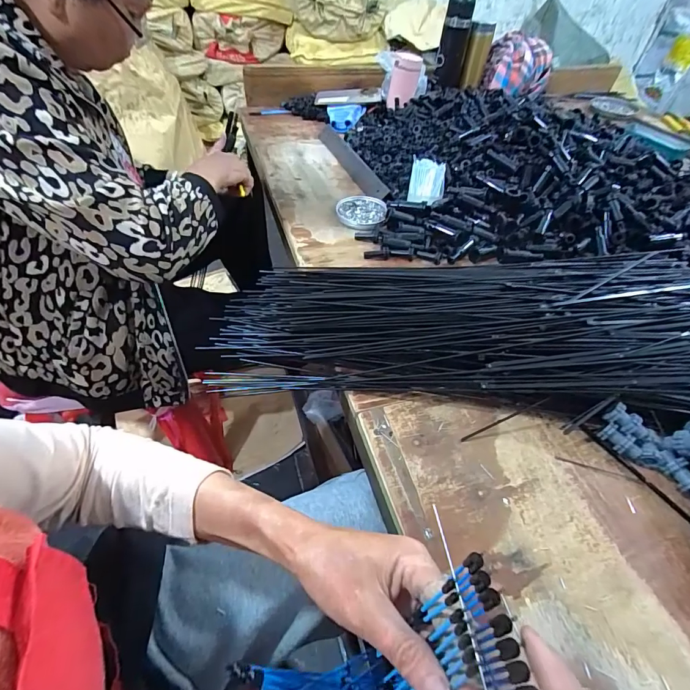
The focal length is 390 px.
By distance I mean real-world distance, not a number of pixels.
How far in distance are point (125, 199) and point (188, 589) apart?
434 mm

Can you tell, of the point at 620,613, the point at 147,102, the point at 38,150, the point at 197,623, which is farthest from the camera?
the point at 147,102

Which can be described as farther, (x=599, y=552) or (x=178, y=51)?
(x=178, y=51)

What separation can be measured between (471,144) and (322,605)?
0.773m

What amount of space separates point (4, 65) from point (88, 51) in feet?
0.613

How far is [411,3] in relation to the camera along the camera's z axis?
1810mm

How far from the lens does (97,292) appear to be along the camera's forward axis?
1.946 ft

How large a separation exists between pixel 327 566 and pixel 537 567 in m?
0.196

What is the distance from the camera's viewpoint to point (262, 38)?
1802 millimetres

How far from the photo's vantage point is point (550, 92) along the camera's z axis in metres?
1.167

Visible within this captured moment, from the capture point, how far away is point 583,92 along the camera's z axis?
1.141m

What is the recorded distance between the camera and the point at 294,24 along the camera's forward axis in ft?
5.702

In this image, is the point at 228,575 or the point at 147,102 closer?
the point at 228,575

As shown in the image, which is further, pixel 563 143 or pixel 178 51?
pixel 178 51

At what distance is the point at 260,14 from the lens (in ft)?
5.605

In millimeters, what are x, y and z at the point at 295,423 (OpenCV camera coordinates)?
(-155, 244, 1214)

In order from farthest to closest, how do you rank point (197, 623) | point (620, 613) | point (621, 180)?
point (621, 180), point (197, 623), point (620, 613)

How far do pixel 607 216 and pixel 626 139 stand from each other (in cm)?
29.2

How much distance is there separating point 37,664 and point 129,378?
56.1 centimetres

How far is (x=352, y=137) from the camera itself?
84.3cm

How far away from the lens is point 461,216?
63.5cm

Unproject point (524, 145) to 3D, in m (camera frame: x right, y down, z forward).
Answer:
(0.321, -0.356, 0.700)

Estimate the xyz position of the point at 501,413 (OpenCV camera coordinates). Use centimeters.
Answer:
(17.1, 7.4, 42.6)
